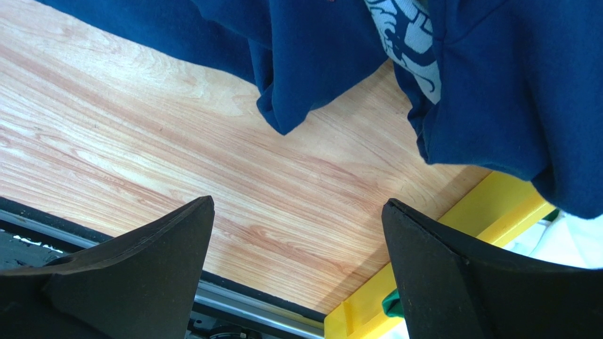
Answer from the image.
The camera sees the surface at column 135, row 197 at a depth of 25 cm.
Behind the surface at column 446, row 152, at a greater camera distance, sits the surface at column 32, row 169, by 11 cm.
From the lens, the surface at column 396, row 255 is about 13 cm away.
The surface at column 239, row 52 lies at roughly 17 cm from the camera.
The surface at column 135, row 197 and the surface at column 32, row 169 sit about 8 cm from each other.
